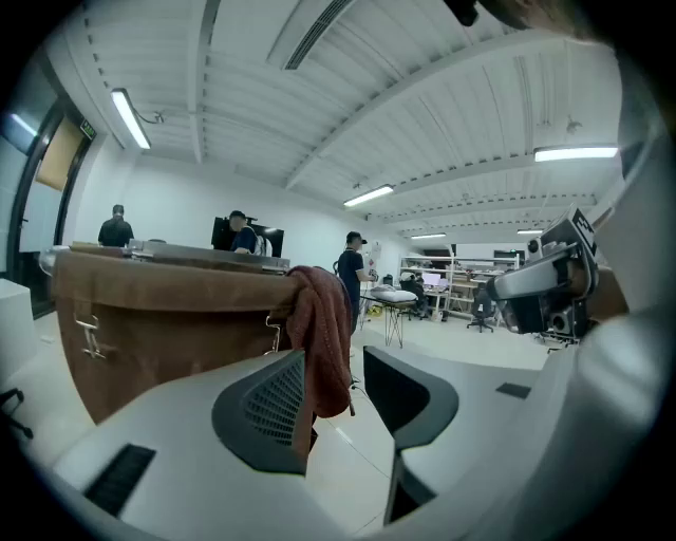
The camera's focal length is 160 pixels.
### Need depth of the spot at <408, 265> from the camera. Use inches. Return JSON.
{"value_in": 213.1}

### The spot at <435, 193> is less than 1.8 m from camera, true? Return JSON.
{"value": false}

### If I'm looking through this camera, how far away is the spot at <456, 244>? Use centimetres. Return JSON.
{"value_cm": 495.9}

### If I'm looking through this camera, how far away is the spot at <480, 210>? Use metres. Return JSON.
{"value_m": 3.032}

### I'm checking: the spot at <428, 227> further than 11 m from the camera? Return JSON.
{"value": false}

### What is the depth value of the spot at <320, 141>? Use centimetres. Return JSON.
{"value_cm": 209.3}

